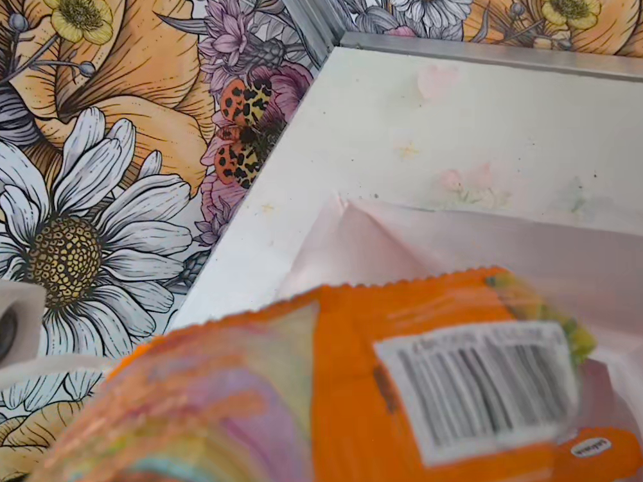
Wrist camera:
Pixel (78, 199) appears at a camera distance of 0.520m.
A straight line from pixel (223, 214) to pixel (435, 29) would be 0.385m long.
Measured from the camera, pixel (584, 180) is 0.374m away.
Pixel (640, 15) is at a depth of 0.376m.
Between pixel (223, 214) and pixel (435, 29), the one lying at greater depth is pixel (223, 214).
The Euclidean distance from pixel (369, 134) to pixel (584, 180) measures 0.253m.
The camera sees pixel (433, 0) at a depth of 0.518m.
